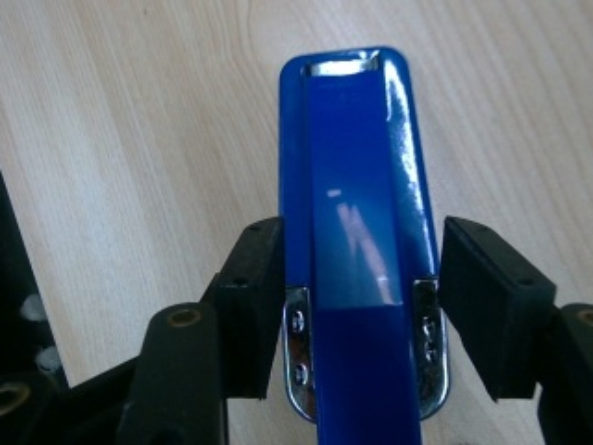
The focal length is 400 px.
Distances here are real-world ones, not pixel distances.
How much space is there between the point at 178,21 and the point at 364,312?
143mm

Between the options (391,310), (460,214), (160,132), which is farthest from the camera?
(160,132)

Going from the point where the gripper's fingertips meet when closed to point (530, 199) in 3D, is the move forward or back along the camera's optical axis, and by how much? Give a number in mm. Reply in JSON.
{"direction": "forward", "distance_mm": 29}

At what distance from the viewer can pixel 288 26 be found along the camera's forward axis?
0.162m

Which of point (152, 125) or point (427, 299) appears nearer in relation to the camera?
point (427, 299)

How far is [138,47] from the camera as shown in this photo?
0.171 metres

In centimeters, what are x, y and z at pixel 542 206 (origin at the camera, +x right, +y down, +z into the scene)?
(9.0, -0.6, 14.0)

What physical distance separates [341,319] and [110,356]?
0.108m

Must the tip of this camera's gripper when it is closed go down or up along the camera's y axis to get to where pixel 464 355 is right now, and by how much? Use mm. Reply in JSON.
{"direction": "down", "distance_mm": 41}

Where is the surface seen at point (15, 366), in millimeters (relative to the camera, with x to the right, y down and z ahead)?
(-160, 82, 243)

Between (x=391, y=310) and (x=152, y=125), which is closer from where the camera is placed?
(x=391, y=310)

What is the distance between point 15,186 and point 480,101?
190 millimetres

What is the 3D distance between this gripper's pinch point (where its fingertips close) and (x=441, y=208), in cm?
5.1

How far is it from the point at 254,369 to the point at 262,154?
0.100 meters

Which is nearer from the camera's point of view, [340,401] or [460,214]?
[340,401]

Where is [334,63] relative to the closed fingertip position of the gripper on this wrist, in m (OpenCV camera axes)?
(-0.005, -0.061, 0.027)

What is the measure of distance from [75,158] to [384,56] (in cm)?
12.9

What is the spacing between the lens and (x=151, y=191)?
165 millimetres

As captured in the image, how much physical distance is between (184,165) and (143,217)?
26mm

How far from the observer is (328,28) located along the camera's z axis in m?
0.159

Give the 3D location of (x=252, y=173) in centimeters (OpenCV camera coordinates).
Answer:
(-1.7, -1.9, 15.9)

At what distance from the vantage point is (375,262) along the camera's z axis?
9.7 centimetres

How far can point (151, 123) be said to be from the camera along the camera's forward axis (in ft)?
0.549

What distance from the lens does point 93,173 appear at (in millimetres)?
170

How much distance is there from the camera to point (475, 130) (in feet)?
0.479

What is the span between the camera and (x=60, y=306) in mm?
167

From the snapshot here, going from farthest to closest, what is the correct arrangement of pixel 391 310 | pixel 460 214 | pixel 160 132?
pixel 160 132 → pixel 460 214 → pixel 391 310
